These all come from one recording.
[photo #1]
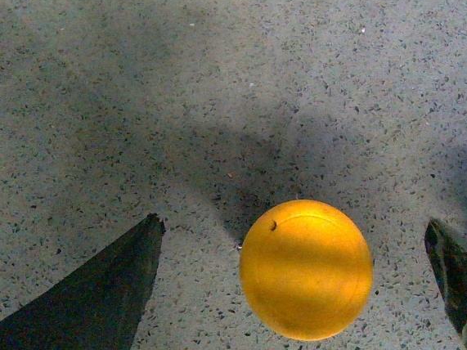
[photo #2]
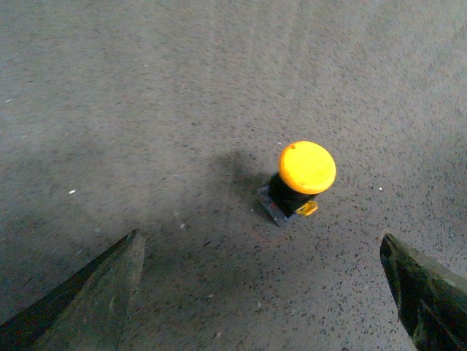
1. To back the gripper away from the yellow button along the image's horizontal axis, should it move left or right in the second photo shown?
Left
